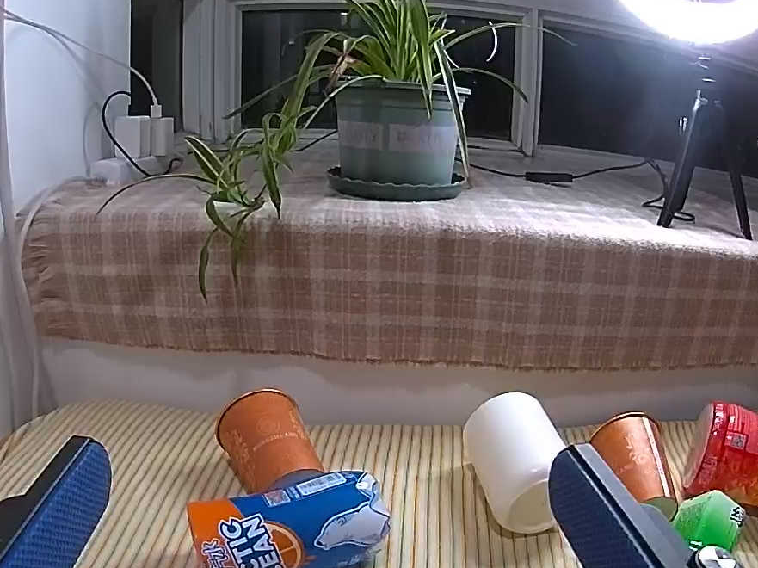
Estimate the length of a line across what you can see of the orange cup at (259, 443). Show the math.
True size ≈ 6.2 cm
Endpoints: (228, 457), (302, 425)
Size in the image = √((302 − 228)² + (457 − 425)²) = 81 px
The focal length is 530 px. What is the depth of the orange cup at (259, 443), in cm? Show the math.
Distance from the camera = focal length × true size ÷ size in the image = 530 × 6.2 ÷ 81 = 40.6 cm
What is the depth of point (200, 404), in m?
0.513
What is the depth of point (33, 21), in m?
0.440
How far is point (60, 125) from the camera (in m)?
0.529
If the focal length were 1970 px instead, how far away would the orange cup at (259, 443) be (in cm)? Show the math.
Distance from the camera = focal length × true size ÷ size in the image = 1970 × 6.2 ÷ 81 = 150.8 cm
